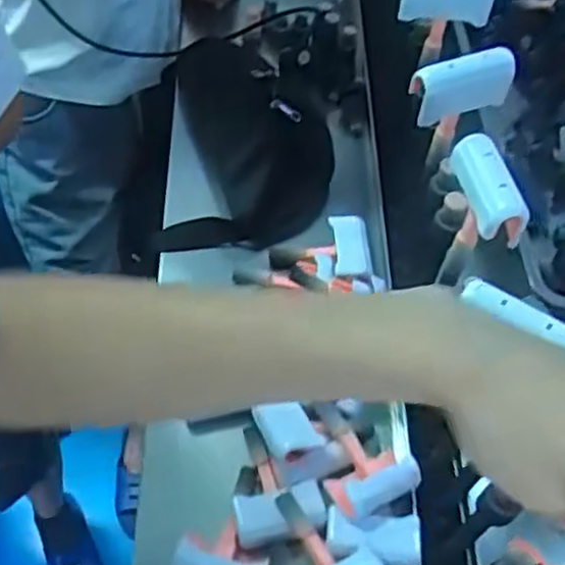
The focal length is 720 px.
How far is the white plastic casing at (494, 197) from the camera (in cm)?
49.4
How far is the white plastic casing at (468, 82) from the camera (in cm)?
55.2
